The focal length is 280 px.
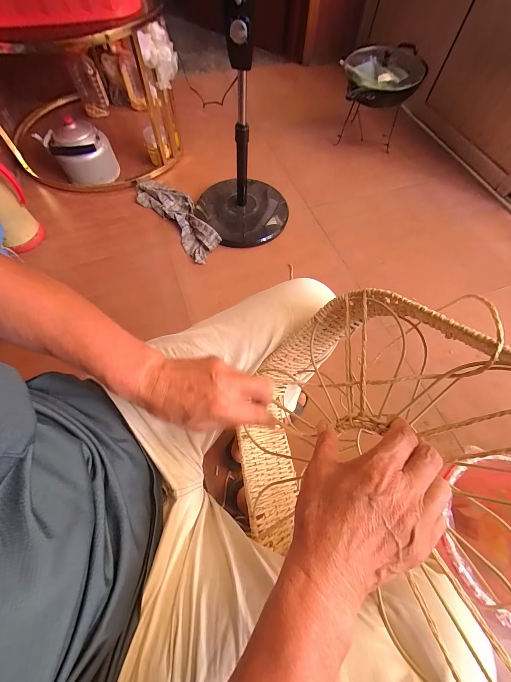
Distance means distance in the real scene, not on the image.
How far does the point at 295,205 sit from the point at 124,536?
1.209 m

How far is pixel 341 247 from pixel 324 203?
0.197 m

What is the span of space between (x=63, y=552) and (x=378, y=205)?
138.9 cm

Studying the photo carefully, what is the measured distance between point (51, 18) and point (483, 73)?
5.077 feet

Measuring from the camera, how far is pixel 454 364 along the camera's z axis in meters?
0.881

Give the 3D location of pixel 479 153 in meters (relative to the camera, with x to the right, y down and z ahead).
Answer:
(1.025, -0.855, 1.285)

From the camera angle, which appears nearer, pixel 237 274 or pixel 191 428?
pixel 191 428

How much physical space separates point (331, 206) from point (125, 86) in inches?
42.93

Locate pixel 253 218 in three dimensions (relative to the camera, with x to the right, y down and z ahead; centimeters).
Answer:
(-0.8, -48.1, 110.7)

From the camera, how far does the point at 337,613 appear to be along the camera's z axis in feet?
0.655

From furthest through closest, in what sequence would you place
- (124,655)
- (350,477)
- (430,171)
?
(430,171) → (124,655) → (350,477)

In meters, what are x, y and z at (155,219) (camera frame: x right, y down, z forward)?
(-0.388, -0.472, 1.093)

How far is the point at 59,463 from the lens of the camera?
0.253m

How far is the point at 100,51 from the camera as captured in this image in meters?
1.200

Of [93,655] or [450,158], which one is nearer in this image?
[93,655]

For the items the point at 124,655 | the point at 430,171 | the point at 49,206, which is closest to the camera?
the point at 124,655

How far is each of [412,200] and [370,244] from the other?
9.95 inches

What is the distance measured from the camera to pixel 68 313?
301 mm

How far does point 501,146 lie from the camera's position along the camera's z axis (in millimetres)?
1235

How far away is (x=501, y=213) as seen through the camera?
1179mm

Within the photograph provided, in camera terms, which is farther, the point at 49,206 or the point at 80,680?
the point at 49,206

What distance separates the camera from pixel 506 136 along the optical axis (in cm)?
121.3

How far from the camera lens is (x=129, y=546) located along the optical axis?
0.267 m
